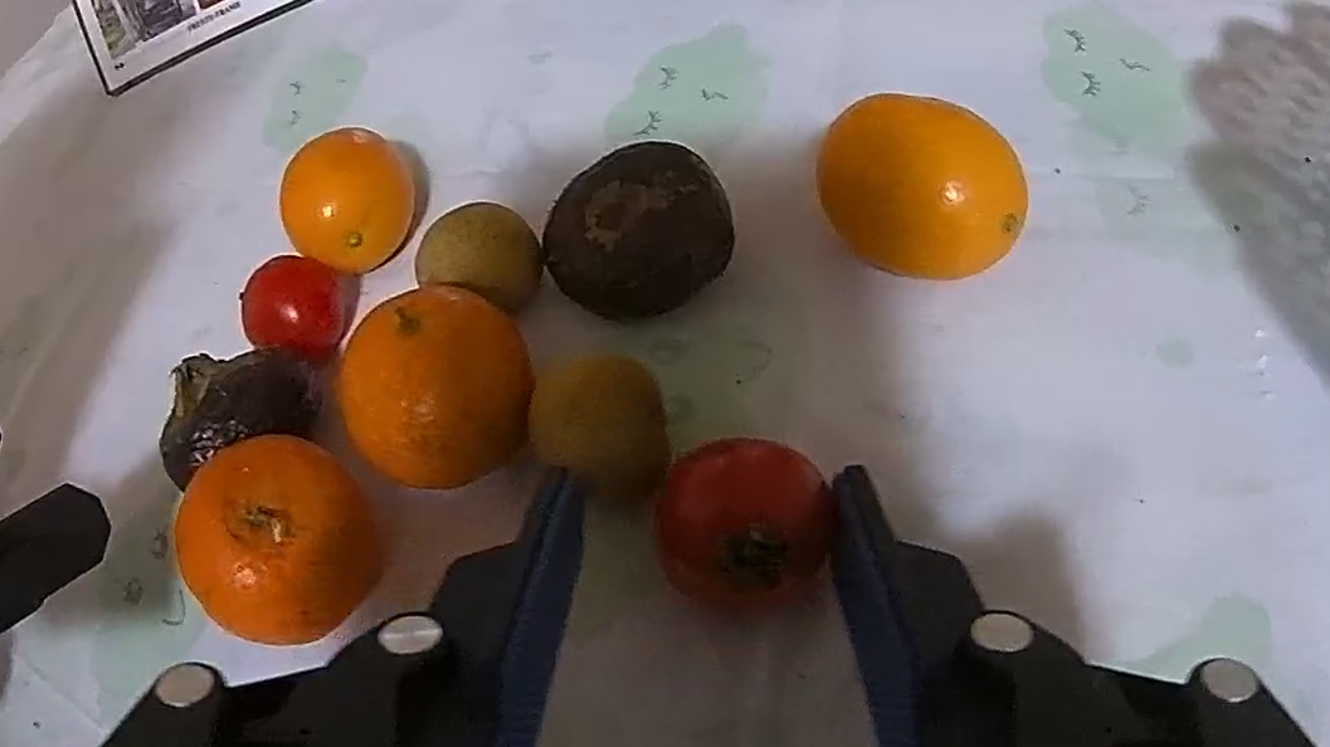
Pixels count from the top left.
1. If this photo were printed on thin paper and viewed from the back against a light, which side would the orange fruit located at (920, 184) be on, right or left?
left
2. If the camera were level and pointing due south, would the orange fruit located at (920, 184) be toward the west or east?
west
